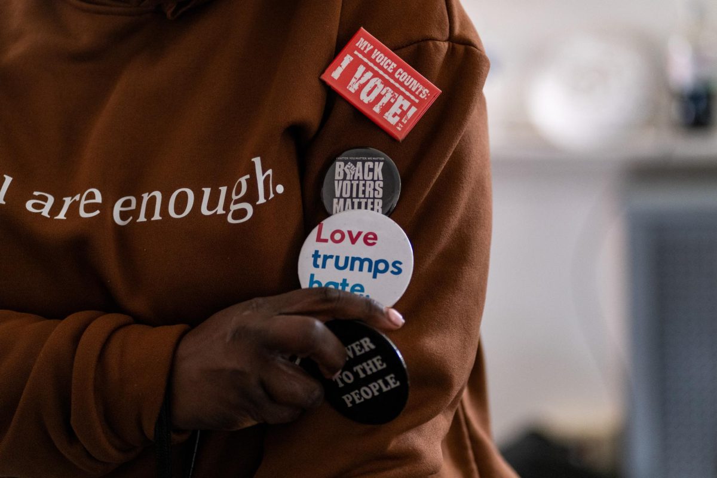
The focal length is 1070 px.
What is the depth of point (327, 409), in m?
0.544
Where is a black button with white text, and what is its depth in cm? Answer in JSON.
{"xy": [365, 374], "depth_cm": 52.8}
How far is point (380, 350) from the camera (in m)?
0.520
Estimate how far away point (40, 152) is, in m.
0.617
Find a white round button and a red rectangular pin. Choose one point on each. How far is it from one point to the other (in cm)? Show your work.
White round button: pixel (358, 256), depth ~ 54.4 cm
Red rectangular pin: pixel (380, 85), depth ~ 55.7 cm
Difference in the image plane ~ 8.9 cm
Depth difference = 55.7 - 54.4 = 1.3 cm
Distance = sqrt(difference in the image plane**2 + depth difference**2) = sqrt(8.9**2 + 1.3**2) = 9.0 cm
